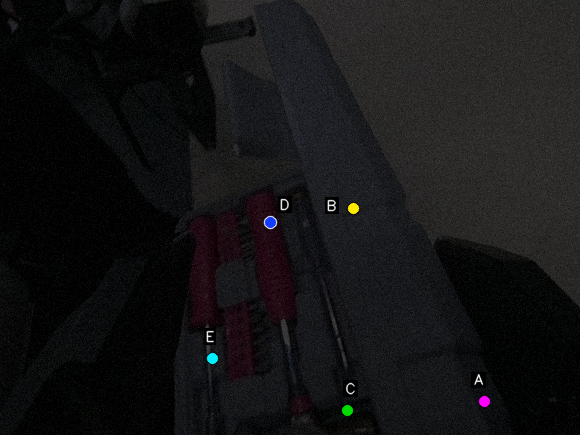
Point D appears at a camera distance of 23.7 cm.
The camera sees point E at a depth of 21.8 cm.
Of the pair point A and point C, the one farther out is point C.
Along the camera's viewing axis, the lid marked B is 8.1 cm out.
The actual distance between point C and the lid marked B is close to 14.9 cm.
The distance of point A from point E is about 18.5 cm.
